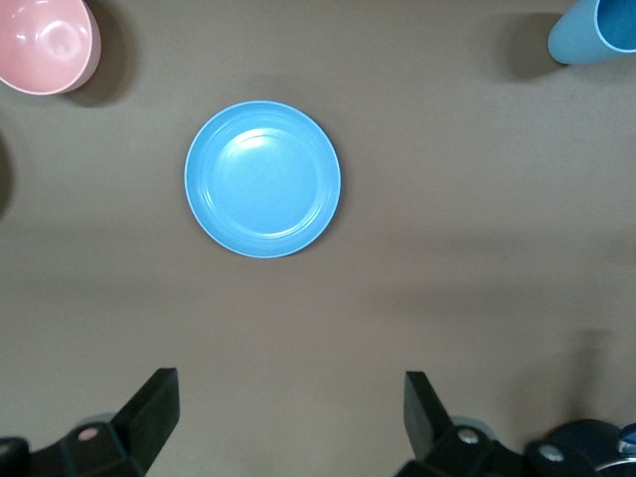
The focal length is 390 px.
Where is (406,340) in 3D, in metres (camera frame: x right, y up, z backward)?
(0.126, -0.146, -0.559)

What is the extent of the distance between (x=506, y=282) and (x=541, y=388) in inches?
7.12

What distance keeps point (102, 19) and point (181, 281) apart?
1.144ft

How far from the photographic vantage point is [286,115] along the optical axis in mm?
480

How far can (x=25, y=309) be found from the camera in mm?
559

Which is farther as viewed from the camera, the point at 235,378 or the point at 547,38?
the point at 235,378

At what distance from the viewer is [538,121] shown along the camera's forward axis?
489 millimetres

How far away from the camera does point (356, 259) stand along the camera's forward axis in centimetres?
53.3

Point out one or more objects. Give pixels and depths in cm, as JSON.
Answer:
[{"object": "cup", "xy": [596, 30], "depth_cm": 38.7}, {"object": "blue plate", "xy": [263, 179], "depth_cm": 50.6}, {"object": "pink bowl", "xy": [45, 42], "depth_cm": 46.7}]

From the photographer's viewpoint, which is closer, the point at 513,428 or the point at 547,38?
the point at 547,38

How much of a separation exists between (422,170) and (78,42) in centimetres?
45.8

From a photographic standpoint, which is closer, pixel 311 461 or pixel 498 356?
pixel 498 356

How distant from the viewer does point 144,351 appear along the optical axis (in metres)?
0.571

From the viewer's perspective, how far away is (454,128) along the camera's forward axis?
493mm

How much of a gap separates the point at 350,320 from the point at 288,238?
0.494 ft

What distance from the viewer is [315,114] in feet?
1.616

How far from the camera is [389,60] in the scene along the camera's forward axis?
47.6cm

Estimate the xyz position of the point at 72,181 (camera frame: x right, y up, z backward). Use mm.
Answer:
(-337, 80, -517)
